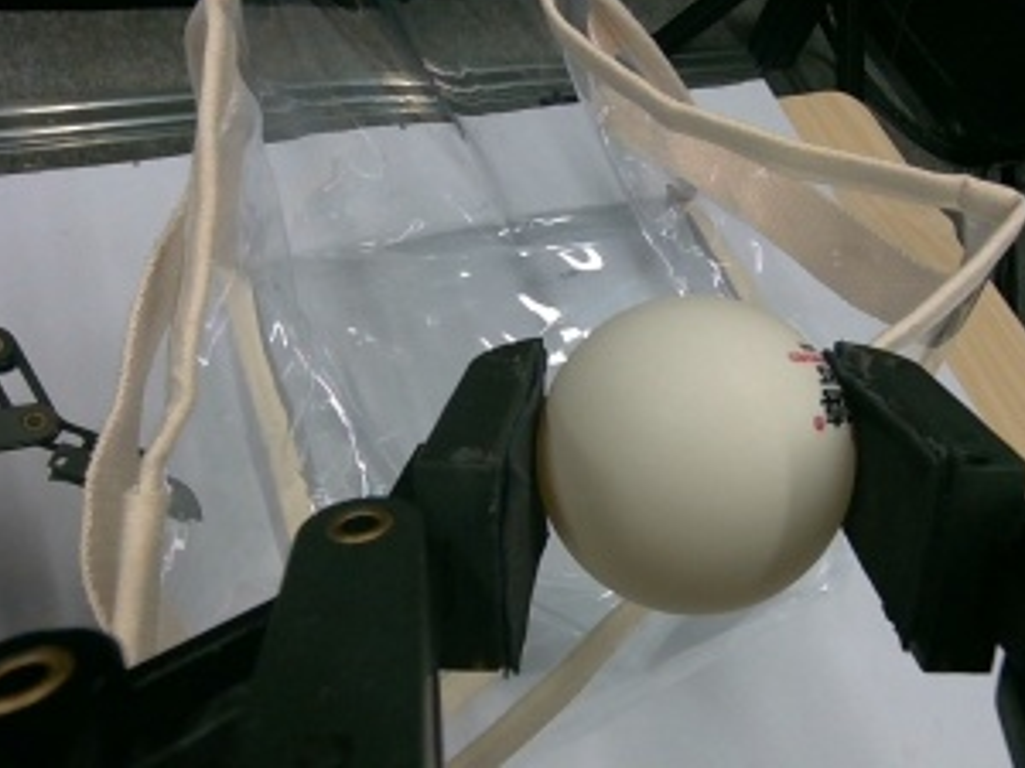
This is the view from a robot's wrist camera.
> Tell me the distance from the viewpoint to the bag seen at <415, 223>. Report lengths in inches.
About 14.7 inches.
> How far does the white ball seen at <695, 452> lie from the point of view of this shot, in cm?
About 8.1 centimeters.
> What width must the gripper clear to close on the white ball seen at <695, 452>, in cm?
About 3.6 centimeters.
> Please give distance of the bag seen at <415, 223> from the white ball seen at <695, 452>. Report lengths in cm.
About 32.2 centimeters.
